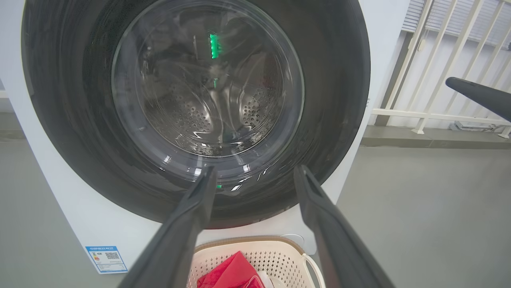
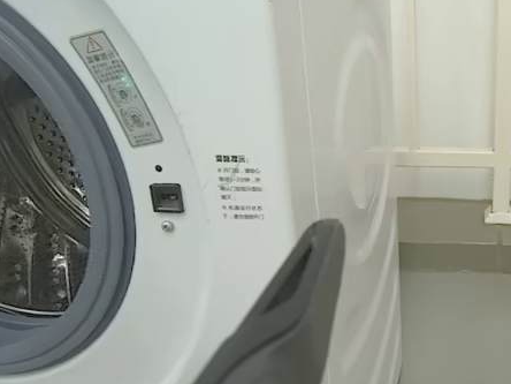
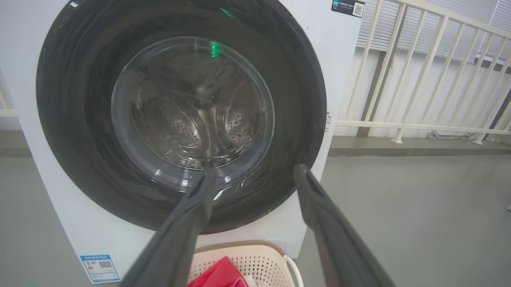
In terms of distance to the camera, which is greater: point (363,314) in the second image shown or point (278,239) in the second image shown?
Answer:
point (363,314) in the second image shown
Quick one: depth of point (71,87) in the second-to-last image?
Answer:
43.6 cm
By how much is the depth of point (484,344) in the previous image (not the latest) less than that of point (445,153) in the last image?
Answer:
56.9 cm
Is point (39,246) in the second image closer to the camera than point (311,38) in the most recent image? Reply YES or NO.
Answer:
NO
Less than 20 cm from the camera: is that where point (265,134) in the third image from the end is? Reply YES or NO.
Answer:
NO
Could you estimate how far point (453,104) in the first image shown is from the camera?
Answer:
130.7 cm
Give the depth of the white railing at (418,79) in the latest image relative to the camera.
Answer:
130.2 cm
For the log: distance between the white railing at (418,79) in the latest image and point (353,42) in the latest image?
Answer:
142.0 cm
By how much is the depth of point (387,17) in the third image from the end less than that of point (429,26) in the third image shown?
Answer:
90.8 cm
